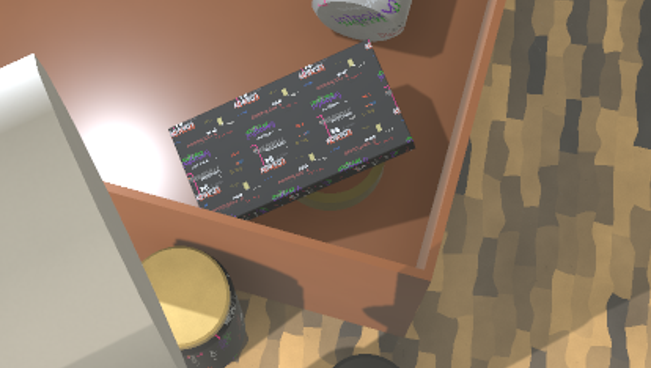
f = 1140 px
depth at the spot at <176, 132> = 91.4 cm
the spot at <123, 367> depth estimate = 20.7 cm
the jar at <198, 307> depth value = 78.7 cm
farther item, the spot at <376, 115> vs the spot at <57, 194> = The spot at <376, 115>
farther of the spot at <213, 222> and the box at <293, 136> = The box at <293, 136>
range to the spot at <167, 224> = 77.3 cm
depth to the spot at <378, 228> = 94.9 cm
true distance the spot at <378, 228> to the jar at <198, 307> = 21.4 cm
